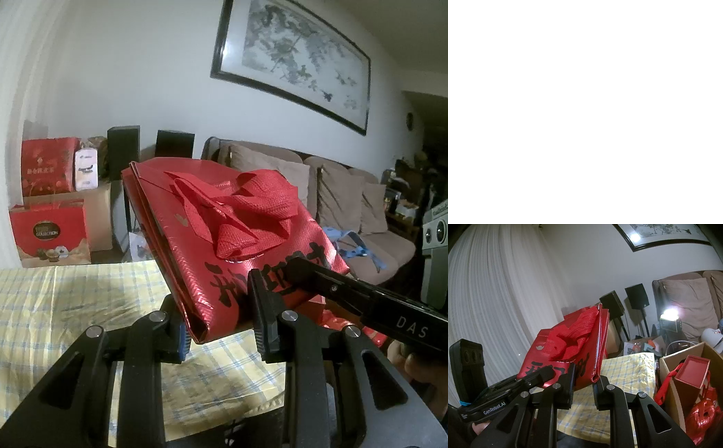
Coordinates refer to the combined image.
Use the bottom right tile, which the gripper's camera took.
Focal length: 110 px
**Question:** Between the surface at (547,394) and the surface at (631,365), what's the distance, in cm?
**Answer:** about 41.1cm

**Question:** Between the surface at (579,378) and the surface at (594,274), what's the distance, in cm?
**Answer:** about 124.5cm

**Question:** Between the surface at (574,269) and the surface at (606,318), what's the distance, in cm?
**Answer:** about 129.2cm

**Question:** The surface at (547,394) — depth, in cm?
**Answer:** about 6.7cm

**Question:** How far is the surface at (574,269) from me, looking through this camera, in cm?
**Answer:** about 111.7cm

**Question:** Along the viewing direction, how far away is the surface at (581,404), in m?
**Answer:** about 0.325m

